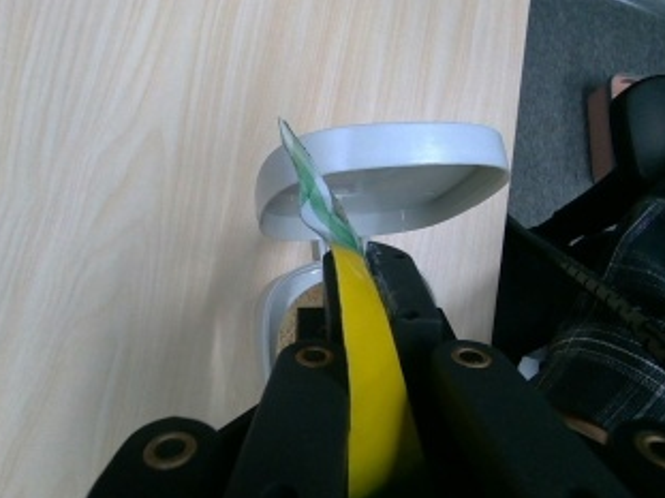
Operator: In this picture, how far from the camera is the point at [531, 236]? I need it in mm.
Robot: 345 millimetres
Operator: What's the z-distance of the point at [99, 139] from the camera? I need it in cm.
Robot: 27.1 centimetres
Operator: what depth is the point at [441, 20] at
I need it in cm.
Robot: 33.6 centimetres
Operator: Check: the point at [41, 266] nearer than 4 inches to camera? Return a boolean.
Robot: false
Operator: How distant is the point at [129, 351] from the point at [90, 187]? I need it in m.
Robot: 0.098 metres
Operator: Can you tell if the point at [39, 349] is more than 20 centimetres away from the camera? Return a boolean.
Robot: true
